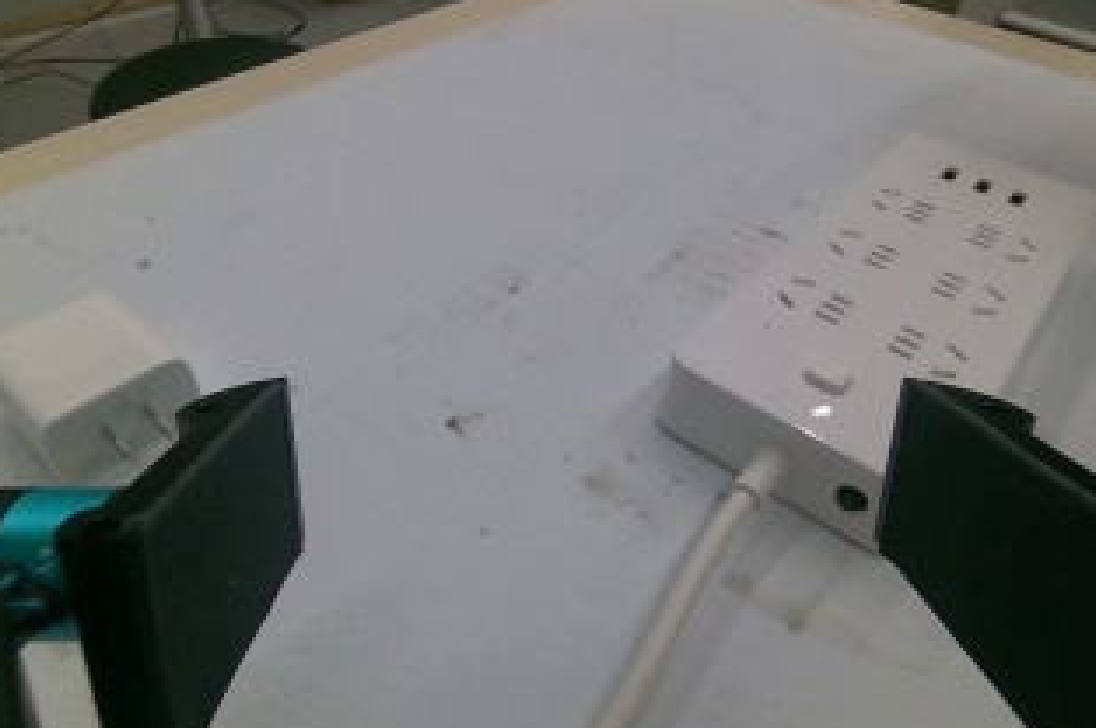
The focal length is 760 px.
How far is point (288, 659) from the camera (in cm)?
19.3
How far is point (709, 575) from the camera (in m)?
0.206
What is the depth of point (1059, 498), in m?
0.073
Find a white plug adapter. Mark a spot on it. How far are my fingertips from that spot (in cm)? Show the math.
Where the fingertips would meet: at (586, 463), depth ≈ 11.4 cm
White plug adapter: at (85, 383), depth ≈ 22.1 cm
Forward = object depth - fingertip depth = 22.1 - 11.4 = 10.7 cm
Right of the fingertips ≈ -13.7 cm
Down from the fingertips ≈ -1.6 cm
Straight-line distance = sqrt(forward^2 + right^2 + down^2) = sqrt(10.7^2 + (-13.7)^2 + (-1.6)^2) = 17.5 cm
